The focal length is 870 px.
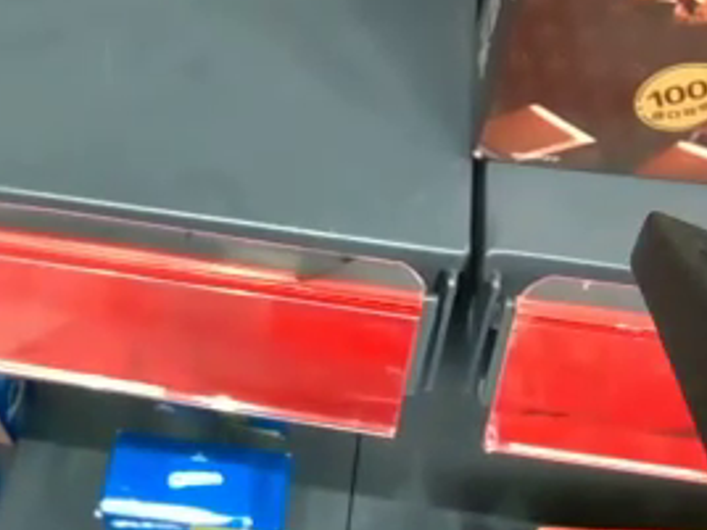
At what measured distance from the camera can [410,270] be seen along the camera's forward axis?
7.90 inches

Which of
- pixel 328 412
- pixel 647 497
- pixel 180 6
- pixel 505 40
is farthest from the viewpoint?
pixel 647 497

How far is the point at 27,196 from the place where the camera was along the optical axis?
0.659 feet

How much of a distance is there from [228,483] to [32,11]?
0.290m

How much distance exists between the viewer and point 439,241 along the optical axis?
0.666ft

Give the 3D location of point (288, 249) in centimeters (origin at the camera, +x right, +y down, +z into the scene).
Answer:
(-1.6, -0.4, 20.0)

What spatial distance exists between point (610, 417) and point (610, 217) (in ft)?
0.154

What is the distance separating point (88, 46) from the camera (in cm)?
22.9

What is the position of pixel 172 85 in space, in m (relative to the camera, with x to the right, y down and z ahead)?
(-0.048, -0.047, 0.223)

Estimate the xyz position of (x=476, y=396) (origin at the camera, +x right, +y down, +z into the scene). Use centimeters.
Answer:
(2.9, 3.2, 21.1)

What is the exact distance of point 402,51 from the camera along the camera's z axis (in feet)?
0.776

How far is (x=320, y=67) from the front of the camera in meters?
0.231

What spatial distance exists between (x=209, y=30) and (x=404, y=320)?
10.0 cm

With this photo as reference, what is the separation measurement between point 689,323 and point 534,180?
10.1 cm

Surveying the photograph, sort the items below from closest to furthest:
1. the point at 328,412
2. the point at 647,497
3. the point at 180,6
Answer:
the point at 328,412 → the point at 180,6 → the point at 647,497

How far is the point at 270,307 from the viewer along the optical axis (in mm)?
201

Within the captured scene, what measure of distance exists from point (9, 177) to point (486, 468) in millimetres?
461

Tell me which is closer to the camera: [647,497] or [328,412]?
[328,412]

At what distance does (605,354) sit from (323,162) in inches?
3.12

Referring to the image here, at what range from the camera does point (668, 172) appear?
212 mm

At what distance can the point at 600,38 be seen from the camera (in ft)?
0.599

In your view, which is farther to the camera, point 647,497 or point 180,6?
point 647,497

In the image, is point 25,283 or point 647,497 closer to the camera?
point 25,283
